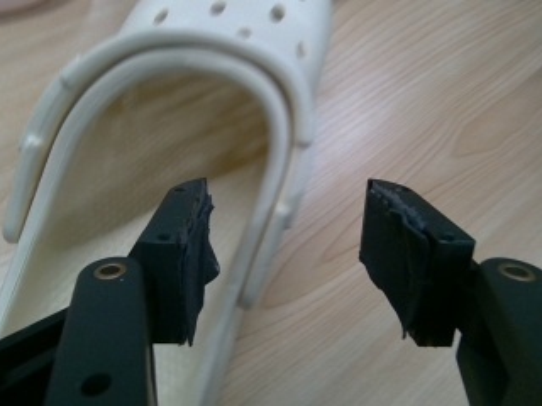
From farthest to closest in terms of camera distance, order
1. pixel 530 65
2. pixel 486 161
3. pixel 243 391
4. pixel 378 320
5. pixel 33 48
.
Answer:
1. pixel 530 65
2. pixel 486 161
3. pixel 33 48
4. pixel 378 320
5. pixel 243 391

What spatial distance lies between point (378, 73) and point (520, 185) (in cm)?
11.3

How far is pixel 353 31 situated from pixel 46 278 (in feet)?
0.79

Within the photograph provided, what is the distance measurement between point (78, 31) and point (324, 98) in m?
0.16

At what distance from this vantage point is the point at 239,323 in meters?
0.18

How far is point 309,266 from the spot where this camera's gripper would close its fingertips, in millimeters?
85

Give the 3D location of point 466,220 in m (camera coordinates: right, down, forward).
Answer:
(0.113, 0.010, 0.219)

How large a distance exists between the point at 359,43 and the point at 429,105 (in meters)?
0.06

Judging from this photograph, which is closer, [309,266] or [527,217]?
[309,266]

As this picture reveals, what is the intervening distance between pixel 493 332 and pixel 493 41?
0.28m

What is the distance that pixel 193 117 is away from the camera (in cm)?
20.9

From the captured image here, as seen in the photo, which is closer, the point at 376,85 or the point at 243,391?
the point at 243,391

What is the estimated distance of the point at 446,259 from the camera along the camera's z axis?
75mm

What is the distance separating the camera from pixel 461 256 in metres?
0.07

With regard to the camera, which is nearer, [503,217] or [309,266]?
[309,266]

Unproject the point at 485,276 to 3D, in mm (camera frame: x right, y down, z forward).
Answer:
(39, 14, 69)

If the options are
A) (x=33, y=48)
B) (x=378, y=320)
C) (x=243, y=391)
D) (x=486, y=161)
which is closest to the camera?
(x=243, y=391)

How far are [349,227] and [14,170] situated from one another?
0.592 ft

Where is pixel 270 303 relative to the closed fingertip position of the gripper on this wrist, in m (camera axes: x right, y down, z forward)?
(-0.004, 0.043, 0.069)

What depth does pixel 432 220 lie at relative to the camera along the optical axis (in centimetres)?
8.2

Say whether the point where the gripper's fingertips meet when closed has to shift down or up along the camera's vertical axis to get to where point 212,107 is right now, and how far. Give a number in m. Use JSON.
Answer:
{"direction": "up", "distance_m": 0.063}

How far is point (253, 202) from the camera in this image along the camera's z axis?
20.0 centimetres

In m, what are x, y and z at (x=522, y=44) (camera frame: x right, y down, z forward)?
(0.185, -0.117, 0.279)

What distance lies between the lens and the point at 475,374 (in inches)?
2.80

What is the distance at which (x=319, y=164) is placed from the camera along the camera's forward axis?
0.705 ft

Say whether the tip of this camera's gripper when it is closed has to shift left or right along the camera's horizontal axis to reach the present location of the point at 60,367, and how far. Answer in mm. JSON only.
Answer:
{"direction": "left", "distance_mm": 32}

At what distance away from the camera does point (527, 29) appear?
286mm
